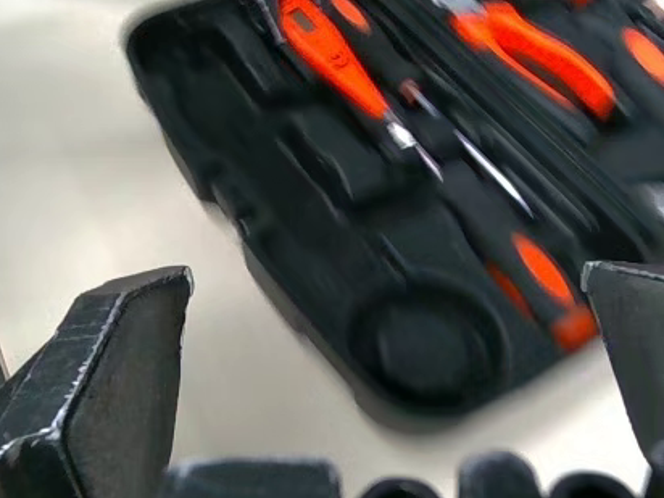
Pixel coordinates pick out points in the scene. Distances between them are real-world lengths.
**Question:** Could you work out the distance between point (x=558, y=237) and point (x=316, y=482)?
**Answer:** Around 238 millimetres.

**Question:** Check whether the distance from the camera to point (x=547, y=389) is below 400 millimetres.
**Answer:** Yes.

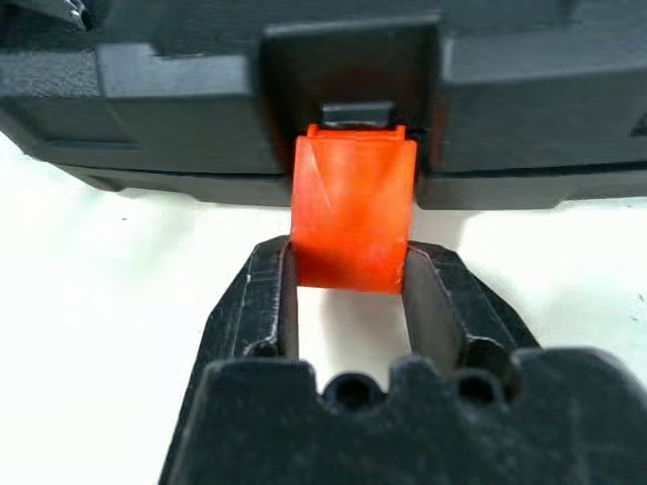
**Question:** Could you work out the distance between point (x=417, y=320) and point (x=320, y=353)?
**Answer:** Around 33 millimetres.

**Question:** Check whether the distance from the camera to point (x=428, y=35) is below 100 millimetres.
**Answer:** Yes.

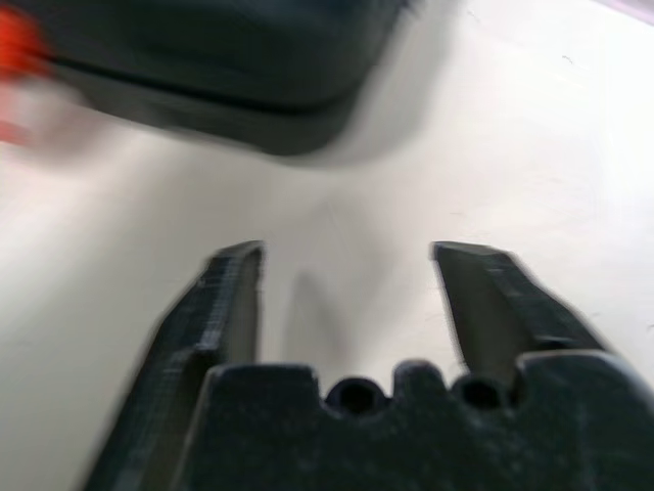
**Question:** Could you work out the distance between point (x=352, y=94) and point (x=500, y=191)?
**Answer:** Around 64 millimetres.

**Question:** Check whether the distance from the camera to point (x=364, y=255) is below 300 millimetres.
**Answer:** Yes.

